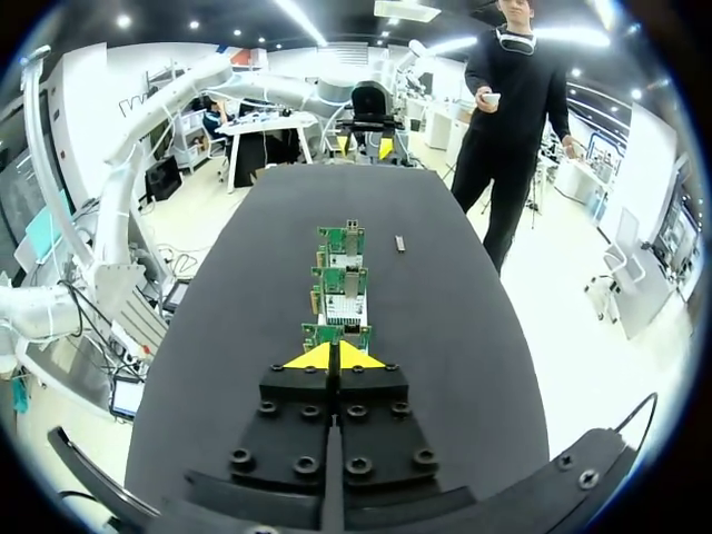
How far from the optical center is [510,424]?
8.58 inches

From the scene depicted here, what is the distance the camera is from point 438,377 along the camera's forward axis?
0.978ft

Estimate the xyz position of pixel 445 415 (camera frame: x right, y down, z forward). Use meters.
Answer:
(0.144, 0.218, 0.253)

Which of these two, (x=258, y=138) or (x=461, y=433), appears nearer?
(x=461, y=433)

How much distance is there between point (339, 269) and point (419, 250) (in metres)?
0.30

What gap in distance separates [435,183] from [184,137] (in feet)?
12.55

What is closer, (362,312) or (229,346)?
(362,312)

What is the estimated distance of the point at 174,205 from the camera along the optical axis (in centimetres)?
234.8

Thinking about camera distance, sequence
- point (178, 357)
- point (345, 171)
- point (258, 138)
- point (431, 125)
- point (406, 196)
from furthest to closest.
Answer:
point (431, 125), point (258, 138), point (345, 171), point (406, 196), point (178, 357)

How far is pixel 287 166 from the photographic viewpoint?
872 mm

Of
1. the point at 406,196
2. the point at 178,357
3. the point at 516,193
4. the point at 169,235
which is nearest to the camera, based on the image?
the point at 178,357

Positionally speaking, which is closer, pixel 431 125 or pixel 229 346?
pixel 229 346

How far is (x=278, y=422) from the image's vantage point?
5.8 centimetres

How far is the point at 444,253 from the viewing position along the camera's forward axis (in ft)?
1.63

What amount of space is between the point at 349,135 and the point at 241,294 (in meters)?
0.37

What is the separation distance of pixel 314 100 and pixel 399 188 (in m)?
0.38

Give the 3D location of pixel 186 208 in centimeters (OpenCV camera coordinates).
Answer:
(-182.2, -59.9, 226.4)

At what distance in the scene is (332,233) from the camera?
0.32 metres

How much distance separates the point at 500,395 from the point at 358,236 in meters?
0.33

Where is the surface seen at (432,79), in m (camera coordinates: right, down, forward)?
(2.302, -4.644, 4.401)

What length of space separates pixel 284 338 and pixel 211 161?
13.629ft

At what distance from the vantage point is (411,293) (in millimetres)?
418

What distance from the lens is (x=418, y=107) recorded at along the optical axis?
427.7 centimetres
